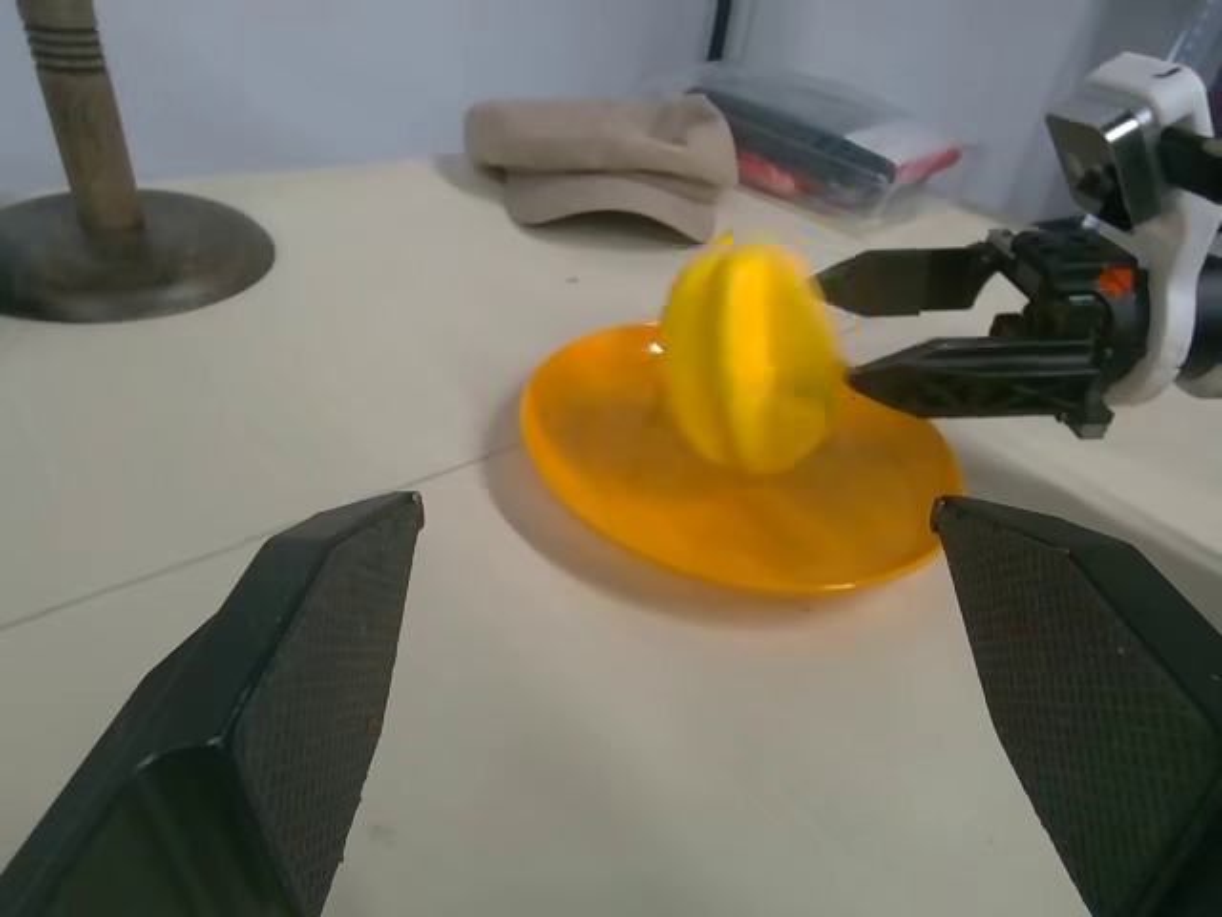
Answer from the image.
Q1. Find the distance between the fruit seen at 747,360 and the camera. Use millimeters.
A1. 258 mm, roughly.

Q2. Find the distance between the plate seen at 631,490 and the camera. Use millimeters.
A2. 307 mm, roughly.

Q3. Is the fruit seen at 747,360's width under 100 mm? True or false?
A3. True

